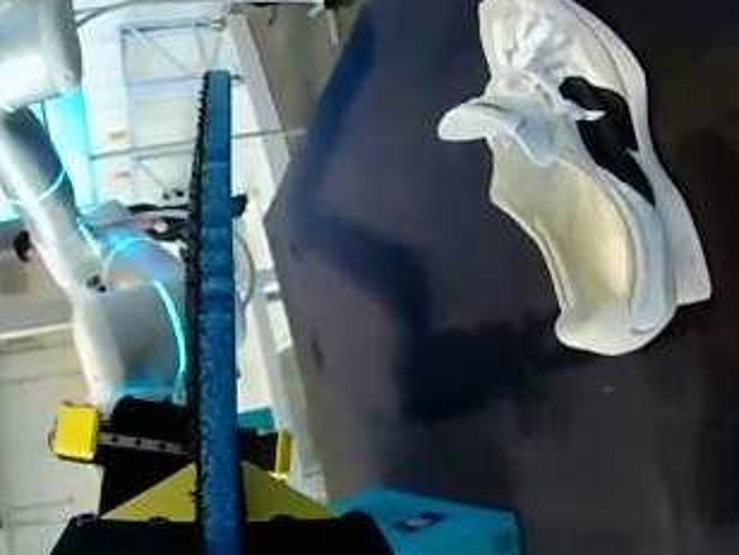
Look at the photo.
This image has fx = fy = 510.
(1) From the camera, how far is the point at (x=509, y=241)? (in inches) Just the number.
Solution: 19.2
(2) how about the point at (x=17, y=548), is it farther than 80 in from the camera
Solution: yes
(3) camera to the point at (x=3, y=510) distance pls
(in inches) Just the number.
Solution: 175.1
(4) how far between the point at (x=3, y=510) and the point at (x=356, y=75)
(in inches) Just the number.
Solution: 254.1
